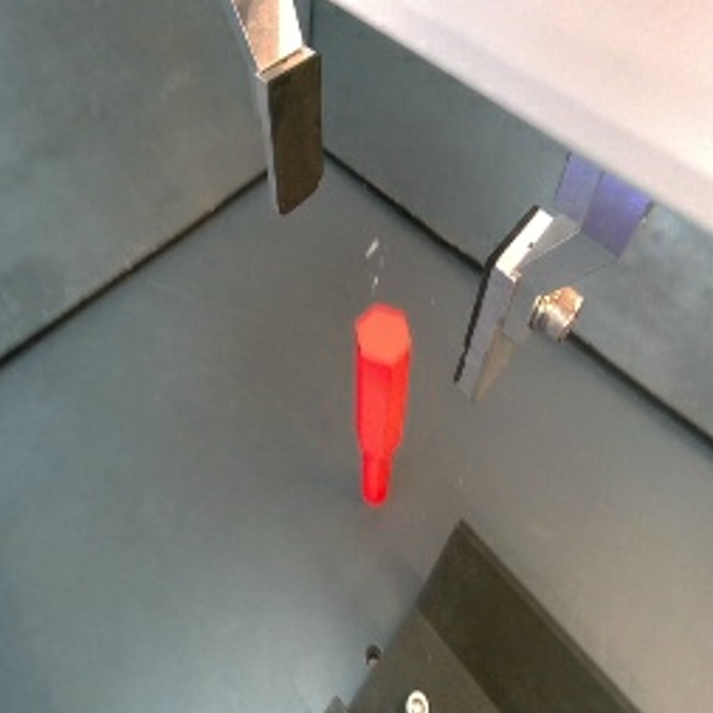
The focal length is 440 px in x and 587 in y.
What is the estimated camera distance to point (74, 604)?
0.717 feet

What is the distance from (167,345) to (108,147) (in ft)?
0.40

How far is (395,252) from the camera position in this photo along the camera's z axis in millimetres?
344

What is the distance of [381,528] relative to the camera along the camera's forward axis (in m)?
0.24

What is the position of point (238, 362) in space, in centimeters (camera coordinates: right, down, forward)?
(-7.9, 0.3, 29.3)

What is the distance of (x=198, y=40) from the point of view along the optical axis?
13.88 inches

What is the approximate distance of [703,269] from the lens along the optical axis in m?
0.26

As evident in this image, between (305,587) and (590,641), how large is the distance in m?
0.14

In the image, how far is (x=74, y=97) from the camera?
12.08 inches

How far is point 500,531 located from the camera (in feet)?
0.78

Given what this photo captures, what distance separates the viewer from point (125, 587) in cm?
22.3

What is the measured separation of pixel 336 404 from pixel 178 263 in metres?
0.16

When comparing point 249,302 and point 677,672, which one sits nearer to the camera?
point 677,672

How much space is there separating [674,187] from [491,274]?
0.05 meters

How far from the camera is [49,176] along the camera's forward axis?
0.30 meters

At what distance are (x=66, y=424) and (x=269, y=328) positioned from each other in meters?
0.13

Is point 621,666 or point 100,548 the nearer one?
point 621,666

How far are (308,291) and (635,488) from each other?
0.742 feet

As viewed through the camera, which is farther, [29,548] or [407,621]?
[29,548]

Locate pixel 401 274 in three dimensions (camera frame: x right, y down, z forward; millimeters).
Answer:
(34, -46, 333)

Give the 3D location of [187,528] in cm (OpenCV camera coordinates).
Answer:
(-9.2, 7.0, 23.8)

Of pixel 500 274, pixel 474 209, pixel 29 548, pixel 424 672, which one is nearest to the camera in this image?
pixel 500 274

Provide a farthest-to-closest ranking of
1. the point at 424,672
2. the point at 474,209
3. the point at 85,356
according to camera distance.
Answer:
the point at 474,209 → the point at 85,356 → the point at 424,672
